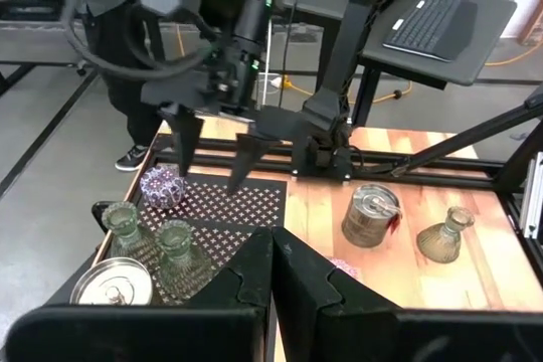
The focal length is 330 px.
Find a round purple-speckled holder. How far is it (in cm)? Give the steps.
Pixel: (162, 185)
Edges: (140, 187), (185, 187)
Apparent size = 185 - 140 = 45 px
True size ~ 6.2 cm
Depth = focal length * true size / apparent size = 330 * 6.2 / 45 = 45.5 cm
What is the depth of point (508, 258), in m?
0.554
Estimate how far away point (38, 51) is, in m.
2.878
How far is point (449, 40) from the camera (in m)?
0.915
